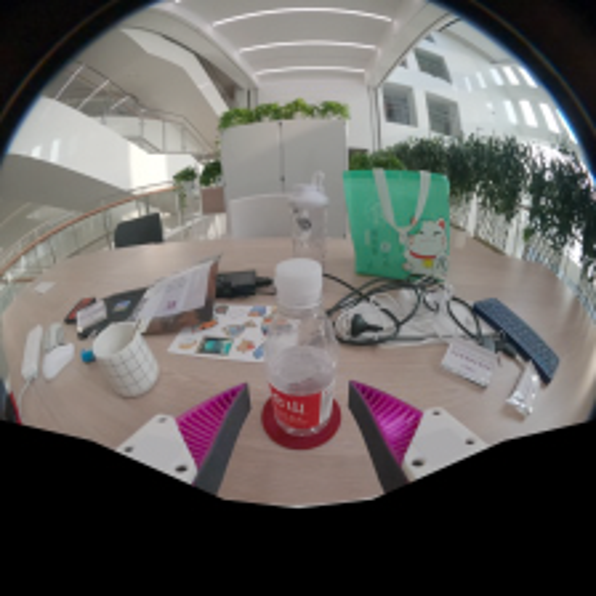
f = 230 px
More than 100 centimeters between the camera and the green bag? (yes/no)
No.
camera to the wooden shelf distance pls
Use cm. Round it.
This image doesn't seem to have a wooden shelf in it.
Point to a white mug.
126,365
